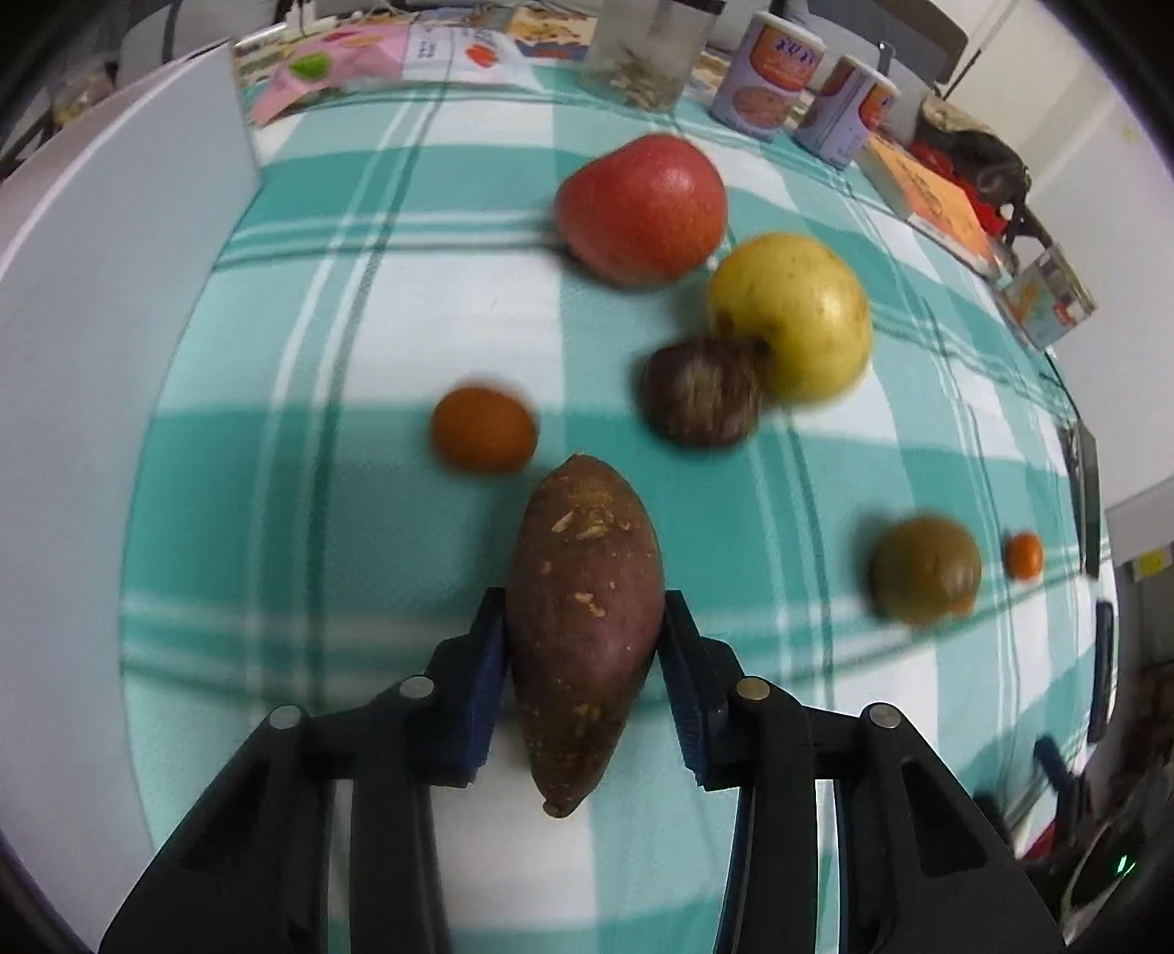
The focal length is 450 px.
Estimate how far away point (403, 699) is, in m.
0.068
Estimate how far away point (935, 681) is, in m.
0.150
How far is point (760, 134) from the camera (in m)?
0.276
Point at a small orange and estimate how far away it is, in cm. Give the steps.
Pixel: (483, 432)
Edge pixels: (430, 428), (536, 428)
Apparent span = 536 − 430 = 106 px
Physical span ≈ 3.0 cm
Distance = focal length × physical span ÷ apparent span = 450 × 3.0 ÷ 106 = 12.7 cm
